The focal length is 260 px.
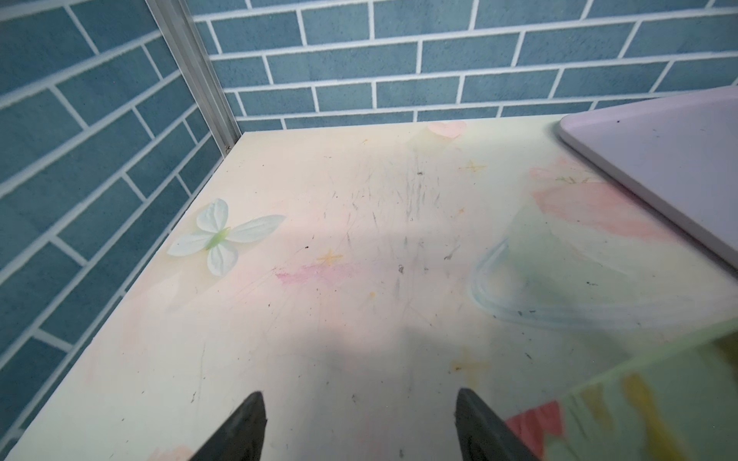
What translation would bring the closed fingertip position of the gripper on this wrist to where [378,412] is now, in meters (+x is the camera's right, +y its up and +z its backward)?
(0.012, -0.041, -0.064)

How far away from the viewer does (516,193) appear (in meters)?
0.268

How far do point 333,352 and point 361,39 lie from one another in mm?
365

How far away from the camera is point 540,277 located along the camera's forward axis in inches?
8.06

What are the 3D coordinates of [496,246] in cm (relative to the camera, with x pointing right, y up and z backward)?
(12.0, 0.4, -22.8)

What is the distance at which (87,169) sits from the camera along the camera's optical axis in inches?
10.15

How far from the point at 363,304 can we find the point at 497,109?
35.5 cm

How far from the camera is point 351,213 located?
0.275 metres

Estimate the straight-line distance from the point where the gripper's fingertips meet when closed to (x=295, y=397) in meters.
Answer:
0.093

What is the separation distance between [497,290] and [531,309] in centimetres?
2.5

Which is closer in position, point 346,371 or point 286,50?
point 346,371

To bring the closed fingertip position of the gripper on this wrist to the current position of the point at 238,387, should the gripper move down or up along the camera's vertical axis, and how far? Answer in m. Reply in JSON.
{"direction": "down", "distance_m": 0.035}

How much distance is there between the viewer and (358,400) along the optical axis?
0.164 metres

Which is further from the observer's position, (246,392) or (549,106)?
(549,106)

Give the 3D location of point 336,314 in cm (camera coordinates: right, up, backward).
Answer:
(-1.8, -4.6, -20.3)

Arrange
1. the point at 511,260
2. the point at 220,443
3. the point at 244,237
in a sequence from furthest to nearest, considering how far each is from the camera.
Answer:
1. the point at 244,237
2. the point at 511,260
3. the point at 220,443

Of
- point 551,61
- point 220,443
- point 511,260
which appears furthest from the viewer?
point 551,61

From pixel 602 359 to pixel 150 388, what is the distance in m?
0.304

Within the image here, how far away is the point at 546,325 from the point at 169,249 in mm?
345

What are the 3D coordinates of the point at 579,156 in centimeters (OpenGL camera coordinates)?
(24.8, 10.0, -29.3)

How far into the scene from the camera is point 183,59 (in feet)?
1.158

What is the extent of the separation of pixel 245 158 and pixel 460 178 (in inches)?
11.44

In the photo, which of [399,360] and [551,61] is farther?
[551,61]

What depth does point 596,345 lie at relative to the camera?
17.0cm

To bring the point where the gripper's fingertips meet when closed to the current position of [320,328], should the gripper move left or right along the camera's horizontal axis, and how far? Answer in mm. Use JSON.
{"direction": "left", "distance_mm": 29}

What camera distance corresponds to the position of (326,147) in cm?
36.3

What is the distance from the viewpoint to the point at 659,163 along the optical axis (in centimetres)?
26.8
